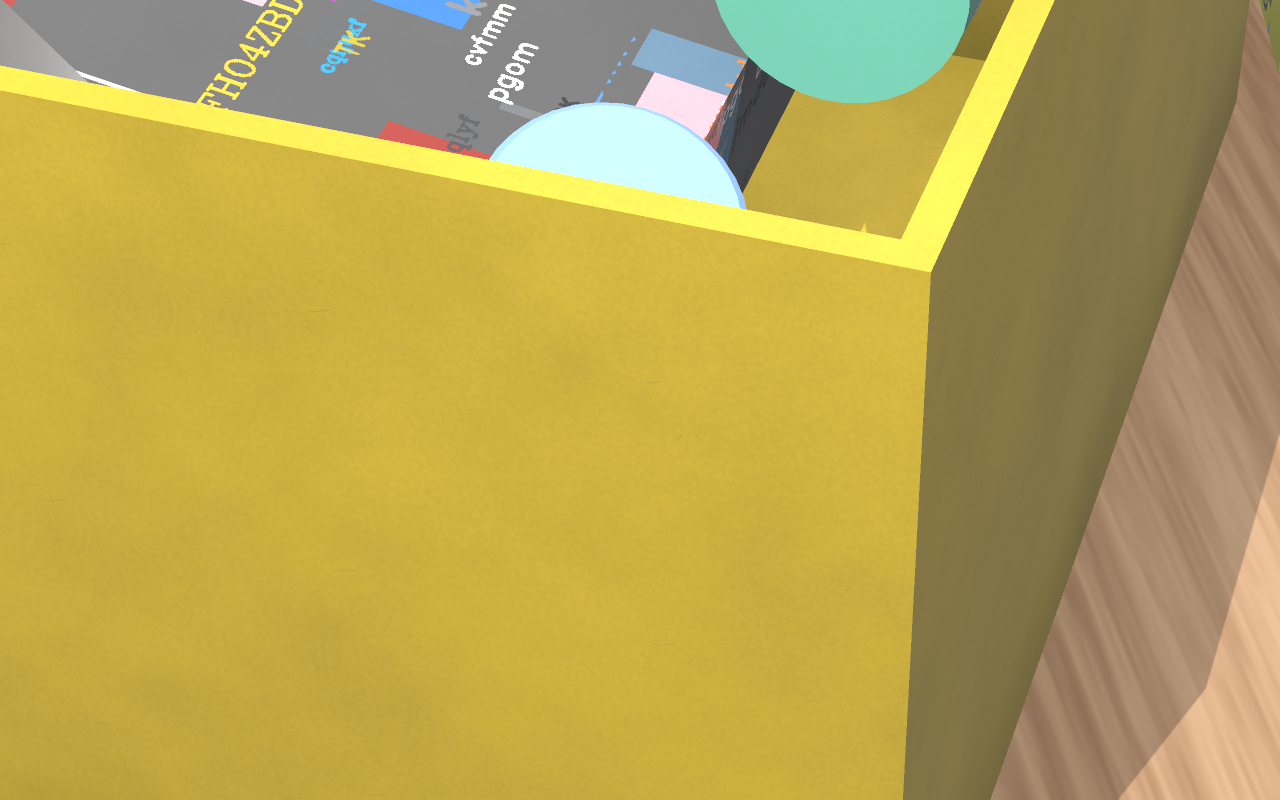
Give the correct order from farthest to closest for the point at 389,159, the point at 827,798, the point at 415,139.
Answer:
the point at 415,139 > the point at 827,798 > the point at 389,159

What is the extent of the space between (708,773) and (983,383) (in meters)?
0.074

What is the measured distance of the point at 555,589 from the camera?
435 mm

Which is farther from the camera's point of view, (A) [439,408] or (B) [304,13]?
(B) [304,13]

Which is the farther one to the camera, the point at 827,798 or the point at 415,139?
the point at 415,139

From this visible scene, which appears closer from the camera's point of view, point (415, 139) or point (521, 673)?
point (521, 673)

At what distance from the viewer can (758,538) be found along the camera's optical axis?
414mm

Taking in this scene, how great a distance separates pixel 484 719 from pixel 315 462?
0.053 meters

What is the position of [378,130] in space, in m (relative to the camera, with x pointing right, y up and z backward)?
(-0.048, 0.049, -0.540)

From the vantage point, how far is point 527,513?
42.7 centimetres

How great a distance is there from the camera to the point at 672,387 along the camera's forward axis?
15.80 inches

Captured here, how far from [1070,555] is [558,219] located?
211mm

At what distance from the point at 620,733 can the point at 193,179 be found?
0.358ft

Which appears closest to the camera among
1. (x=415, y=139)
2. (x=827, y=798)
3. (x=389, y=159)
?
(x=389, y=159)

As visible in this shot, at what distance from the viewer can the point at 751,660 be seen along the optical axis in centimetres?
43.0

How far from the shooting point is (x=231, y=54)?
549 millimetres

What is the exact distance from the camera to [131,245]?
42.0 centimetres

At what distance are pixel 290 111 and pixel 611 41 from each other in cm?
6.6

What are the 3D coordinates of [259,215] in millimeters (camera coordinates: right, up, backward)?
(-53, 26, -408)

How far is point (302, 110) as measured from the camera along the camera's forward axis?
54.1cm

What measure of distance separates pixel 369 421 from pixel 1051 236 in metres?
0.114

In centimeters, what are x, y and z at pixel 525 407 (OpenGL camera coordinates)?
(-1.6, -0.1, -41.3)

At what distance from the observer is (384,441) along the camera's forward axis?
16.82 inches
